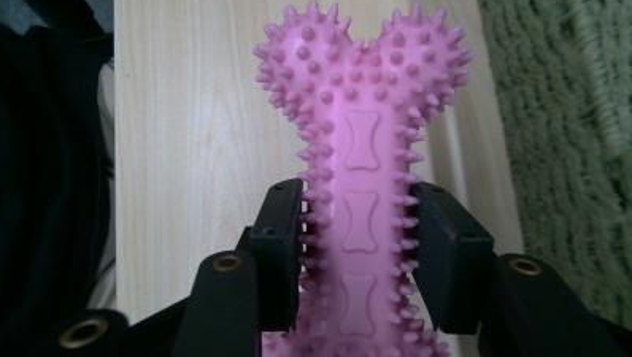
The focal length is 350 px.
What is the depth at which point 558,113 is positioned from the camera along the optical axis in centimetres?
15.7

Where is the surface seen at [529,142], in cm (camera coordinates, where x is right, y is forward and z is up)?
(11.2, 17.8, 1.9)

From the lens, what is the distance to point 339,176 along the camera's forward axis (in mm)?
76

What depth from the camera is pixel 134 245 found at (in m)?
0.208

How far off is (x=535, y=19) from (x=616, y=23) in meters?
0.080

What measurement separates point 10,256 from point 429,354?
303 millimetres

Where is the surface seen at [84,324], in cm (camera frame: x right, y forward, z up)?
(-3.5, 5.2, -2.2)

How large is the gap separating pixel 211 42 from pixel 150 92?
52 mm

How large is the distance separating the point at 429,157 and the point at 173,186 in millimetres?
155

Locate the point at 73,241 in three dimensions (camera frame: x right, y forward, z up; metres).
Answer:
(-0.196, 0.280, -0.052)

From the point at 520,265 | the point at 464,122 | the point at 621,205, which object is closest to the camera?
the point at 520,265

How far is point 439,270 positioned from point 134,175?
20.2cm

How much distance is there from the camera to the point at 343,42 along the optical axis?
0.262 ft

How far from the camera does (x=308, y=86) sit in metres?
0.079

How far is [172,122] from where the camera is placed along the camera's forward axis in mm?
220

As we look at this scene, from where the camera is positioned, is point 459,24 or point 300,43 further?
point 459,24

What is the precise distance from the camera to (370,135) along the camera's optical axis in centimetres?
7.6

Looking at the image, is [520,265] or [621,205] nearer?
[520,265]

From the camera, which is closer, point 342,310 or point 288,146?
point 342,310

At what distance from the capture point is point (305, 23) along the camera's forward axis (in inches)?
3.12

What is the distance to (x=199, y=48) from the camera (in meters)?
0.228

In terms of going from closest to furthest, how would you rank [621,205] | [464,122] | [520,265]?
1. [520,265]
2. [621,205]
3. [464,122]

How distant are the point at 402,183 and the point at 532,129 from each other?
0.136 meters
